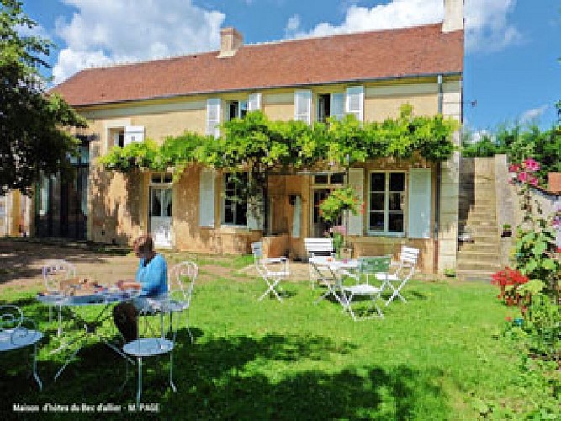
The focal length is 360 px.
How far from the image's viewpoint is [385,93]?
32.6ft

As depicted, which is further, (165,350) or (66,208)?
(66,208)

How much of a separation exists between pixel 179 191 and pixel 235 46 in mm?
6360

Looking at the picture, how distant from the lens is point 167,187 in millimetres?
12688

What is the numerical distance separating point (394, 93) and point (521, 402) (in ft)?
27.7

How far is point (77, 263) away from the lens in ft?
30.8

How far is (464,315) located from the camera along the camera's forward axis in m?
5.45

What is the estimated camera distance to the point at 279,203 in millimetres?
11172

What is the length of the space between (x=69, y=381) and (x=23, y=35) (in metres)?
10.7

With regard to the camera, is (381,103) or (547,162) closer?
(381,103)

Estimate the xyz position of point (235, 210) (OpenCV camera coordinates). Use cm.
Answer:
(-148, -1, 1177)

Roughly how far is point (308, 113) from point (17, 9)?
8.36m

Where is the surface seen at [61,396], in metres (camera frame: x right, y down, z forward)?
(-1.83, 1.55, 2.97)

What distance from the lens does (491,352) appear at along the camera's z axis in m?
4.06

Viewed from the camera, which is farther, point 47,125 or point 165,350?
point 47,125

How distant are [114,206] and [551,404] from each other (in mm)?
13618

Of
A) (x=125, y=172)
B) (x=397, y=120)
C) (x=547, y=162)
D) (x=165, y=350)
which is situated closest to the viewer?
(x=165, y=350)

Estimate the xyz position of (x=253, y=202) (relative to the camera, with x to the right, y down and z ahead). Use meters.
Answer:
(-0.84, -0.25, 11.10)

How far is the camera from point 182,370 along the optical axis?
3.46 m

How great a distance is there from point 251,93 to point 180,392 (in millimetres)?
9966

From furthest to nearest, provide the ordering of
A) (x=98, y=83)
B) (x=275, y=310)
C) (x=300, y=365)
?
(x=98, y=83) → (x=275, y=310) → (x=300, y=365)

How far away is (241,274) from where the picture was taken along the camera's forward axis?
8.57m

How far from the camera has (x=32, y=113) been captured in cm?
994
